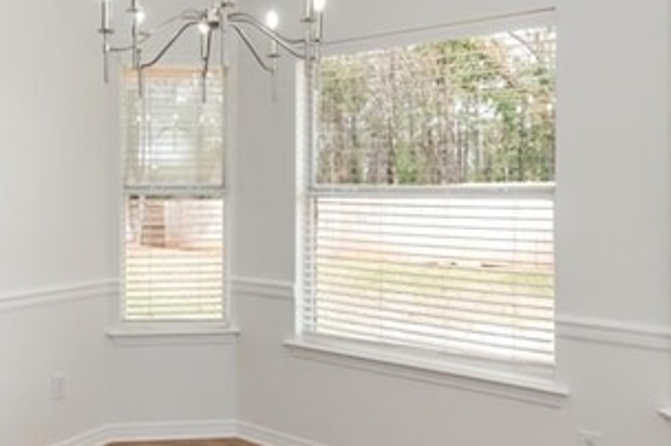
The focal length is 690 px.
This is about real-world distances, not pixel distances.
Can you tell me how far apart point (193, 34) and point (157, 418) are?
2.10 metres

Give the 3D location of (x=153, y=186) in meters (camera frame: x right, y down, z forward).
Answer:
(-1.00, -0.20, 3.64)

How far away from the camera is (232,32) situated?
3.64 m

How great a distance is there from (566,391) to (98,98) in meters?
2.59

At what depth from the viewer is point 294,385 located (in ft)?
11.8

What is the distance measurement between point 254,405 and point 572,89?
2.19 m

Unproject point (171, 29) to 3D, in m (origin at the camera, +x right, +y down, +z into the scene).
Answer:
(-0.89, -1.05, 3.62)

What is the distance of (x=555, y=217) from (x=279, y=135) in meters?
1.38

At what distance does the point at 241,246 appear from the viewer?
3696 mm

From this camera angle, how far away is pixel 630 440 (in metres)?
2.80

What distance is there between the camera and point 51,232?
325 centimetres

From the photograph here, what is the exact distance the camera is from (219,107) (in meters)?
3.69

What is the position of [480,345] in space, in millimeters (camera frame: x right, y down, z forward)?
(605, 530, 3137)

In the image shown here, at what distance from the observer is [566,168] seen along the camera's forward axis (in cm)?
290

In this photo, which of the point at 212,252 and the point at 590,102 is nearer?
the point at 590,102

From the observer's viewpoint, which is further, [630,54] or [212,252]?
[212,252]

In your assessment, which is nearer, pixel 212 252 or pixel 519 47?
pixel 519 47

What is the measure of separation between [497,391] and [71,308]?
6.75 feet

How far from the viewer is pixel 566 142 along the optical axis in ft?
9.50

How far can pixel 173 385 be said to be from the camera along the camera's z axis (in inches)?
146

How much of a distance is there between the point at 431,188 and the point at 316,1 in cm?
150
